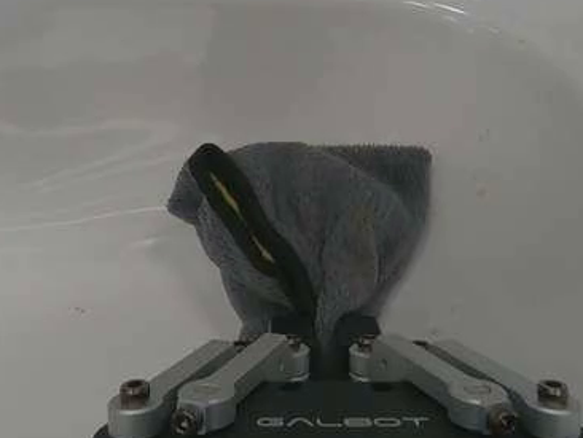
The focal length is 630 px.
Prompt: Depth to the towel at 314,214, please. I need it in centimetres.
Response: 19.6 centimetres

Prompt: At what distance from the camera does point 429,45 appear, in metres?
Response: 0.241 metres

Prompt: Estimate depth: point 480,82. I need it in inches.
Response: 9.1 inches

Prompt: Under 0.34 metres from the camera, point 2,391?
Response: Yes

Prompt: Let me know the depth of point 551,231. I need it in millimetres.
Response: 197 millimetres

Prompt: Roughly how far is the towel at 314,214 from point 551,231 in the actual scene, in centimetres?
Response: 7.6 centimetres

